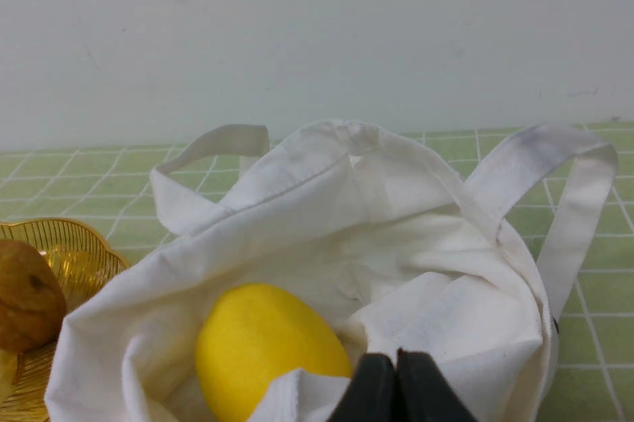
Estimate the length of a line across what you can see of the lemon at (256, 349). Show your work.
Real size ~ 6.3 cm
Opposite edges: (198, 378), (321, 317)
Size in pixels = sqrt((321 - 198)**2 + (378 - 317)**2) = 137 px
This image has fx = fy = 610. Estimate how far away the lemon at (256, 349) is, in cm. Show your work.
Depth = focal length * real size / size in pixels = 610 * 6.3 / 137 = 28.1 cm
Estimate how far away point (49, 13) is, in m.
0.559
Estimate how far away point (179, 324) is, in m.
0.276
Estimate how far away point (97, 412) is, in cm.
22.4
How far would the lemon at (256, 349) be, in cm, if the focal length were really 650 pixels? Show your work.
Depth = focal length * real size / size in pixels = 650 * 6.3 / 137 = 29.9 cm
